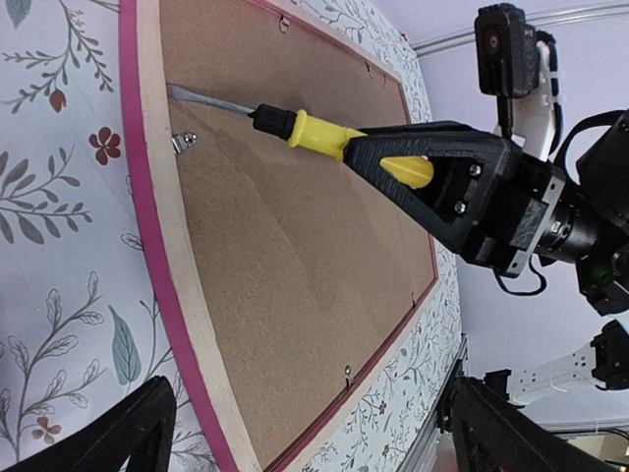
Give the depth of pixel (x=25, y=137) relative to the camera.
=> About 0.096 metres.
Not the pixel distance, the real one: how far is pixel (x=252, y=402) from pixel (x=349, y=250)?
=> I get 0.146 metres.
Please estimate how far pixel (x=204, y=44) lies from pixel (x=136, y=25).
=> 0.049 metres
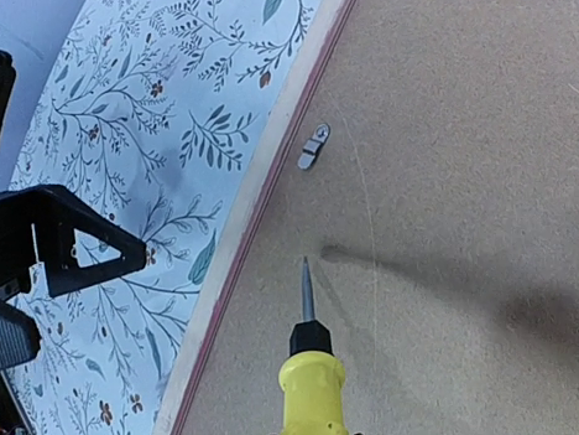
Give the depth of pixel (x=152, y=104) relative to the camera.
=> About 0.301 metres.
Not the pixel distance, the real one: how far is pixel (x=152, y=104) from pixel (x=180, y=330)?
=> I get 0.167 metres.
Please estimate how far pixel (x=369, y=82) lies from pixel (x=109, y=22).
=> 0.329 metres
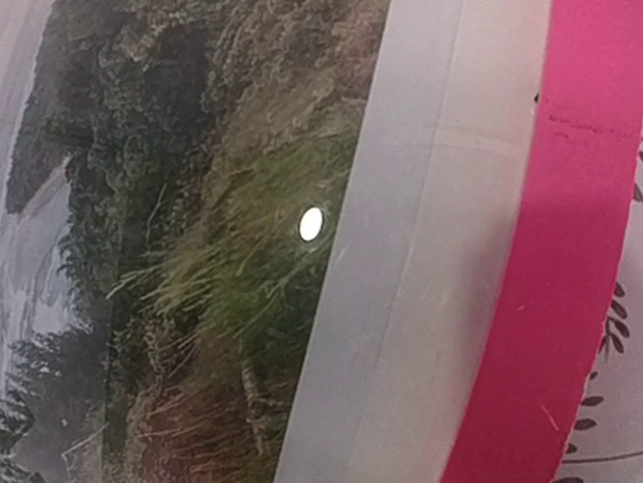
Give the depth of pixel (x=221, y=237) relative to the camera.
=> About 0.115 metres.
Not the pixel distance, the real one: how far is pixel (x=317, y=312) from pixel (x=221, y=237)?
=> I get 0.029 metres.
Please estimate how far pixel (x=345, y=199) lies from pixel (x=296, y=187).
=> 0.011 metres
